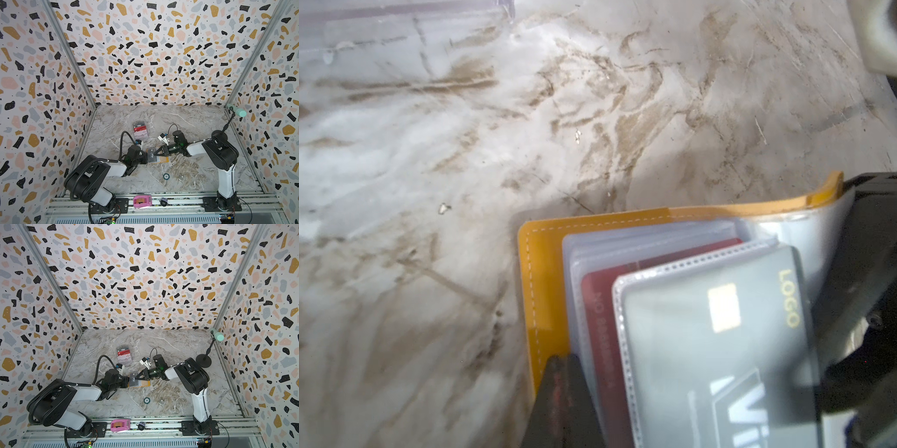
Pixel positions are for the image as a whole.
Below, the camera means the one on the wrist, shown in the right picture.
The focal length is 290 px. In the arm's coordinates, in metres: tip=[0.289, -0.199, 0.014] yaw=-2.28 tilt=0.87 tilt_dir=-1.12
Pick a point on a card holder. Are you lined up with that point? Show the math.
Card holder: pixel (542, 278)
Going straight down, the gripper lands at: (550, 374)
Offset right in the picture ≈ -0.007 m
Offset up in the picture ≈ 0.030 m
Picture right, in the arm's axes = (cos(yaw), sin(yaw)) = (cos(-2.28), sin(-2.28)) = (-0.651, -0.759)
Picture up, in the arm's axes = (-sin(yaw), cos(yaw)) = (0.759, -0.651)
Move = offset right * picture right + offset up * picture up = -0.007 * (-0.651, -0.759) + 0.030 * (0.759, -0.651) = (0.027, -0.014) m
New position = tip + move = (0.289, -0.199) + (0.027, -0.014) = (0.316, -0.213) m
Length of the move = sqrt(0.027^2 + (-0.014)^2) = 0.030 m
Lined up (within 0.02 m)? 0.030 >= 0.02, so no
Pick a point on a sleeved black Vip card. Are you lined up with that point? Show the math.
Sleeved black Vip card: pixel (714, 340)
Going straight down, the gripper lands at: (550, 374)
Offset right in the picture ≈ 0.026 m
Offset up in the picture ≈ 0.012 m
Picture right, in the arm's axes = (cos(yaw), sin(yaw)) = (cos(-2.28), sin(-2.28)) = (-0.651, -0.759)
Picture up, in the arm's axes = (-sin(yaw), cos(yaw)) = (0.759, -0.651)
Move = offset right * picture right + offset up * picture up = 0.026 * (-0.651, -0.759) + 0.012 * (0.759, -0.651) = (-0.008, -0.028) m
New position = tip + move = (0.289, -0.199) + (-0.008, -0.028) = (0.281, -0.227) m
Length of the move = sqrt((-0.008)^2 + (-0.028)^2) = 0.029 m
Lined up (within 0.02 m)? 0.029 >= 0.02, so no
